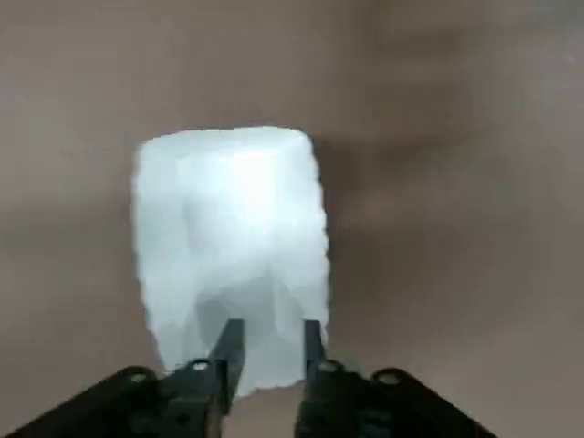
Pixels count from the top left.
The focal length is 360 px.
> I want to know how far the spot at pixel column 168, row 208 is from the camera. Use a full sentence.
The distance between the lens and the spot at pixel column 168, row 208 is 0.165 m.
> Depth reading at the spot at pixel column 335, row 65? Use a full sentence.
The depth of the spot at pixel column 335, row 65 is 0.186 m.
> Need depth of the spot at pixel column 393, row 338 from the camera. Use a full sentence.
Along the camera's viewing axis, the spot at pixel column 393, row 338 is 0.224 m out.
> Work out whether the spot at pixel column 364, row 353 or the spot at pixel column 22, row 286 is the more distant one. Use a full sentence.
Of the pair the spot at pixel column 364, row 353 and the spot at pixel column 22, row 286, the one farther out is the spot at pixel column 364, row 353.
> Tell me the distance between the camera and the spot at pixel column 233, row 317. Use a full sentence.
The z-distance from the camera to the spot at pixel column 233, row 317 is 0.172 m.
